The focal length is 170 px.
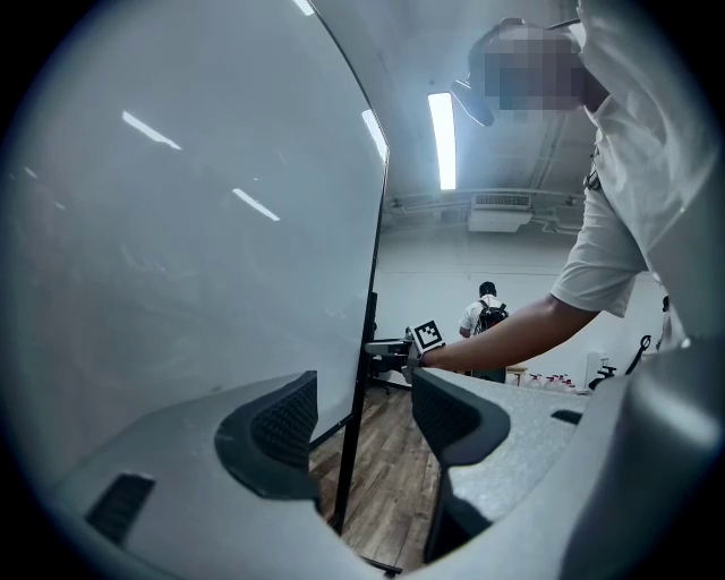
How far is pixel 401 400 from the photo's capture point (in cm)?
232.8

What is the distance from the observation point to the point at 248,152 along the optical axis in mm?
134

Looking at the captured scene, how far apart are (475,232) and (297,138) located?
3.672 metres

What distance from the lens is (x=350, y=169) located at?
32.6 centimetres

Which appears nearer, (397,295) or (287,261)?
(287,261)

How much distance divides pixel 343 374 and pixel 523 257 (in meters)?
3.744

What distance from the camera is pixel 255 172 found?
5.81 inches

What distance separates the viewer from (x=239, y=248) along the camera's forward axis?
0.478ft

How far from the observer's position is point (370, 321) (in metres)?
0.439

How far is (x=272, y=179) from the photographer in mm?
169

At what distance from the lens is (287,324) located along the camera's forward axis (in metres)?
0.207

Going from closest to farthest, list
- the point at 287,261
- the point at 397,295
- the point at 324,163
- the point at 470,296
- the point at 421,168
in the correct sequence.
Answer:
the point at 287,261
the point at 324,163
the point at 421,168
the point at 470,296
the point at 397,295

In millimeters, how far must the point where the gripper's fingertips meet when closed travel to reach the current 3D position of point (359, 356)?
310

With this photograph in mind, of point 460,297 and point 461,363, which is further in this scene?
point 460,297

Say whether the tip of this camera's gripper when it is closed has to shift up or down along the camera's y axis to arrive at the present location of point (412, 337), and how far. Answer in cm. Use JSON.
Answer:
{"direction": "down", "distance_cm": 6.2}

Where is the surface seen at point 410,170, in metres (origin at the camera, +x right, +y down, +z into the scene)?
(0.700, -1.835, 2.318)

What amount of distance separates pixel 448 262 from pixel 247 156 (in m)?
3.403

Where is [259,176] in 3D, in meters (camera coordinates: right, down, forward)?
(-0.118, -0.125, 0.153)

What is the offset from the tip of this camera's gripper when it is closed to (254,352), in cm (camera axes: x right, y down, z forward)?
(-13.0, 1.8, 5.3)

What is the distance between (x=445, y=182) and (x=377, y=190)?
2058 mm

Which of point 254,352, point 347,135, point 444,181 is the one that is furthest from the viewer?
point 444,181

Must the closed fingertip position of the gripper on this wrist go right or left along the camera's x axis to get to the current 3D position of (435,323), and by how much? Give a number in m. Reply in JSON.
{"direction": "right", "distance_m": 0.157}

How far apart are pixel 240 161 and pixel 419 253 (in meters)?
3.484

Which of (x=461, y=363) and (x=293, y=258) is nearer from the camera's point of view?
(x=293, y=258)

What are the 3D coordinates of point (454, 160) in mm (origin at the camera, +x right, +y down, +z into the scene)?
(1010, -1453, 1548)

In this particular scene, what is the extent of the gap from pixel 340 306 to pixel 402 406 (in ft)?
8.285

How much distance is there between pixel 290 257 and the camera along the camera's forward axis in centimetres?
20.8
